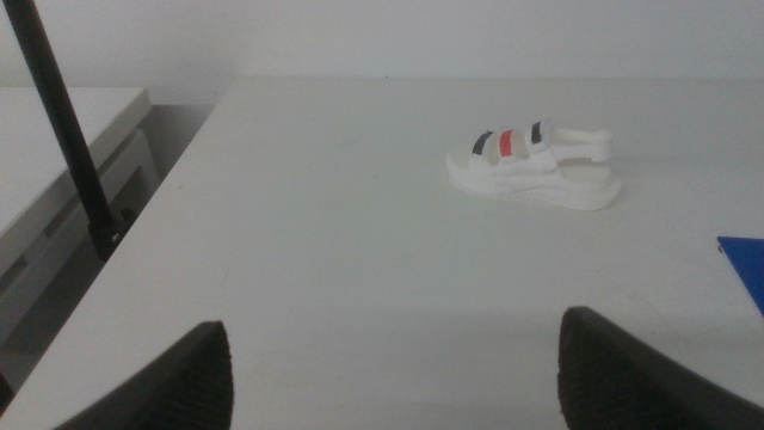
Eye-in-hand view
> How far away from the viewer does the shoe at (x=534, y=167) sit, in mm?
414 millimetres.
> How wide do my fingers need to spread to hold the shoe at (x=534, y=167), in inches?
2.4 inches.
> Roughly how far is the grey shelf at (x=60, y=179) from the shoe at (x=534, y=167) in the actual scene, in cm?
37.8 centimetres.
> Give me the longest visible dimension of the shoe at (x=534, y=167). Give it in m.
0.107 metres.
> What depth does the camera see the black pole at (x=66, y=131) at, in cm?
41.4 centimetres.
